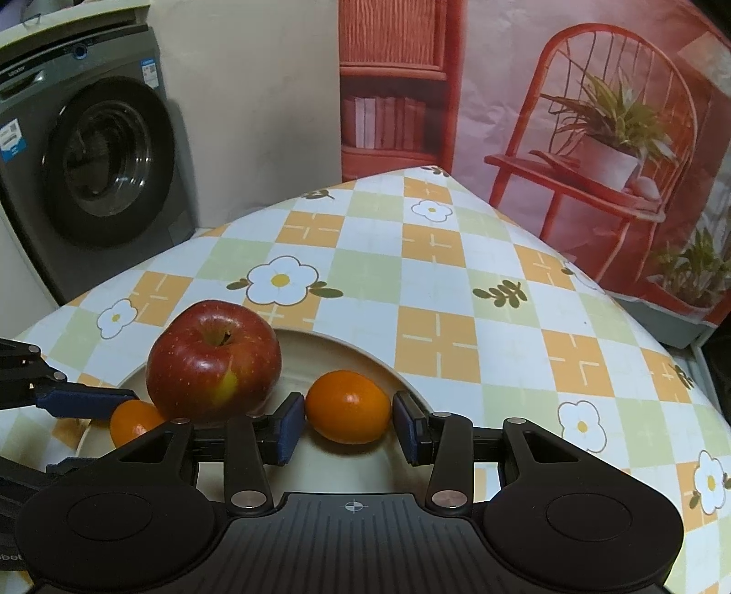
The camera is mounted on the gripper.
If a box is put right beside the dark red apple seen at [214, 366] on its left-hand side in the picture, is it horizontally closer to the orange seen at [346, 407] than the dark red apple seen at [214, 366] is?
no
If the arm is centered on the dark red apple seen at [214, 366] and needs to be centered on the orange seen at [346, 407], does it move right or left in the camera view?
right
